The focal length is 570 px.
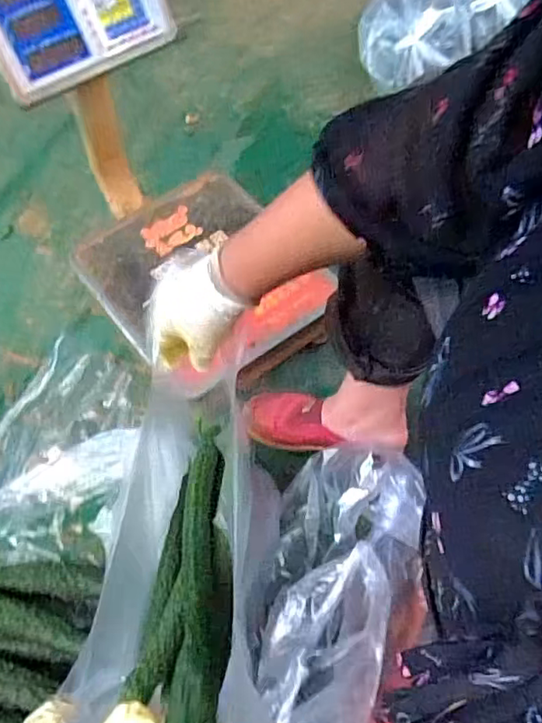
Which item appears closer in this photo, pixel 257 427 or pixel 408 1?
pixel 257 427

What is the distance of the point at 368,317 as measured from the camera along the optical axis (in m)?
0.58

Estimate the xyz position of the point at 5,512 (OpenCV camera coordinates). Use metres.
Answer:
(-0.368, 0.213, 0.753)

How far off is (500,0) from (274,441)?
1017mm

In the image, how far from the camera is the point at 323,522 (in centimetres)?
66.1

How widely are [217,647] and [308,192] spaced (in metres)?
0.41

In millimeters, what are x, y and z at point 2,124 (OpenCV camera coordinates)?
(-536, -462, 1160)

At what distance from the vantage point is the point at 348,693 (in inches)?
17.22

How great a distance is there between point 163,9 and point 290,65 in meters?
0.61

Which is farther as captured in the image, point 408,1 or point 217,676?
point 408,1

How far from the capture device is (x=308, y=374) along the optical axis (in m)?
0.89

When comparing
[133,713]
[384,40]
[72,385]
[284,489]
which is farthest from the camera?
[384,40]

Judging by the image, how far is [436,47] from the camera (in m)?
1.18

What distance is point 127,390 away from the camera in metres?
0.86

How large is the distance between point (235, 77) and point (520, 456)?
128.7 cm

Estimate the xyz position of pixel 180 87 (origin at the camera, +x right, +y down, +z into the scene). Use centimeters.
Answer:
(-19.2, -56.4, 124.4)

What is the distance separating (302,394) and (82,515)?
1.181 feet

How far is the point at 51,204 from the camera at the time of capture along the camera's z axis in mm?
1054

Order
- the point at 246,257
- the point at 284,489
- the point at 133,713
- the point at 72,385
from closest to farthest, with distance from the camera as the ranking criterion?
1. the point at 133,713
2. the point at 246,257
3. the point at 284,489
4. the point at 72,385

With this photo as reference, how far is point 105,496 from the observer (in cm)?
77.5

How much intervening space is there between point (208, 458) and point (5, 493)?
32.7 cm

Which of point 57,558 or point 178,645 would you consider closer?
point 178,645

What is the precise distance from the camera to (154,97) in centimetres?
123.2
